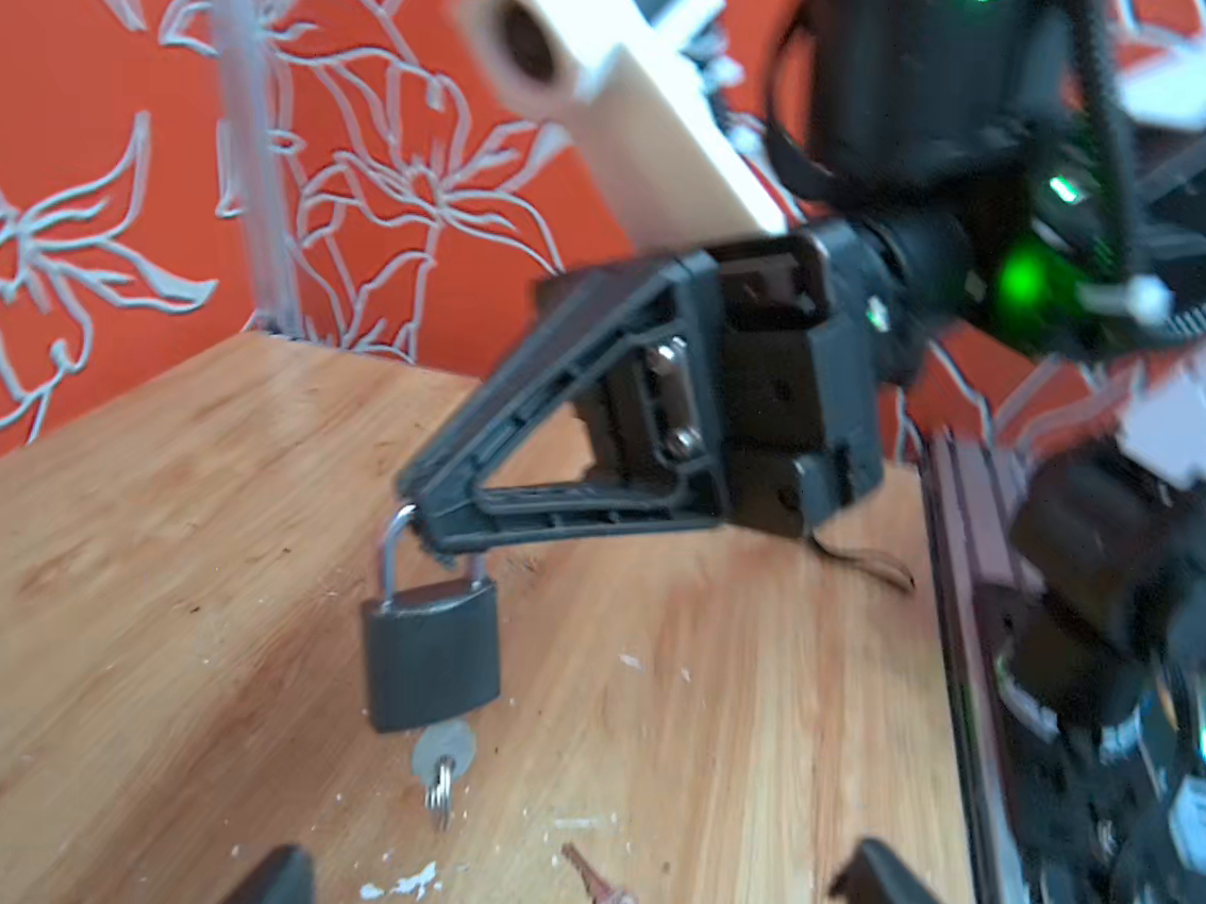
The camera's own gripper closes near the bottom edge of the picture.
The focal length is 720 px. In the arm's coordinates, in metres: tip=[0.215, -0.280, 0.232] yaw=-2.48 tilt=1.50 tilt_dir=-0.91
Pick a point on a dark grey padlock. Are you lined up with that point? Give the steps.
Dark grey padlock: pixel (432, 650)
Where the gripper would land if lowered vertically: below the picture
Error right in the picture ≈ -0.030 m
Error up in the picture ≈ 0.066 m
Picture right, in the arm's axes = (cos(yaw), sin(yaw)) = (cos(-2.48), sin(-2.48)) = (-0.789, -0.614)
Picture up, in the arm's axes = (-sin(yaw), cos(yaw)) = (0.614, -0.789)
Move = error right × picture right + error up × picture up = -0.030 × (-0.789, -0.614) + 0.066 × (0.614, -0.789) = (0.064, -0.034) m
Goal = tip + move = (0.215, -0.280) + (0.064, -0.034) = (0.279, -0.314) m
Distance to move = √(0.064² + (-0.034)²) = 0.072 m
Lined up (within 0.02 m)? 0.072 ≥ 0.02, so no
